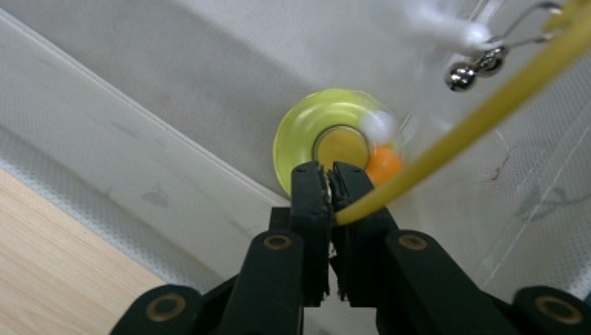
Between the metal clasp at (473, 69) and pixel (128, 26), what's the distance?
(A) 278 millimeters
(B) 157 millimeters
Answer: A
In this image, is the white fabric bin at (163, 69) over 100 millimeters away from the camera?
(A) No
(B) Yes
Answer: B
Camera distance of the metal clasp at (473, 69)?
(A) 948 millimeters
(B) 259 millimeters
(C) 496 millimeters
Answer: B
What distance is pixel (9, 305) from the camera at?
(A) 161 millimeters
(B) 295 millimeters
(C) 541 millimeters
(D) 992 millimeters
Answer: B
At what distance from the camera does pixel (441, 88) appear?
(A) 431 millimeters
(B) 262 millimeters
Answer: B
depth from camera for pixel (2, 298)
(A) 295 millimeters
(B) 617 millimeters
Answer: A
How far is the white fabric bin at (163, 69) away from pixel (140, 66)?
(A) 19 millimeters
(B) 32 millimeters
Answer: A
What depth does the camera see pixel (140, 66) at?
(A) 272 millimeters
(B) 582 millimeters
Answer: A
